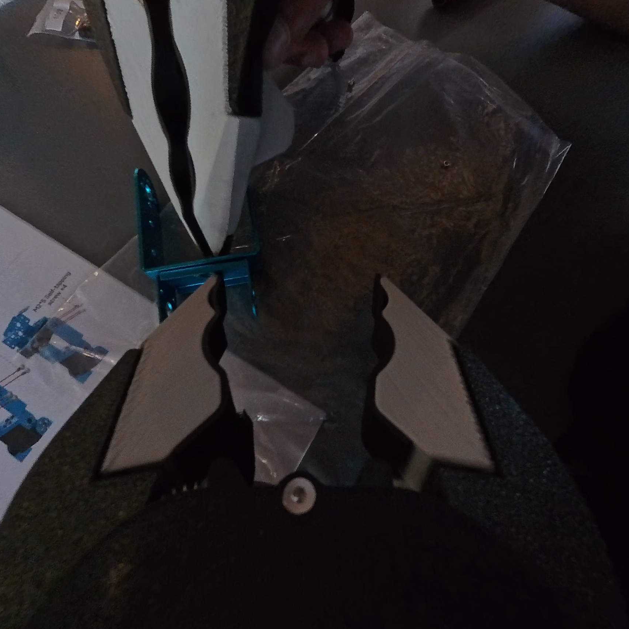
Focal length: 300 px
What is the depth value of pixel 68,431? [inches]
approx. 2.5 inches
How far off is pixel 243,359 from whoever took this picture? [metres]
approx. 0.152 metres
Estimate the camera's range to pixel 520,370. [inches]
approx. 6.3 inches
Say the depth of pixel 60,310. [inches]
approx. 5.9 inches
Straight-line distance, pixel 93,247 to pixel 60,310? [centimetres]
approx. 3.8 centimetres
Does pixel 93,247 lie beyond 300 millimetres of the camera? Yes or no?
no
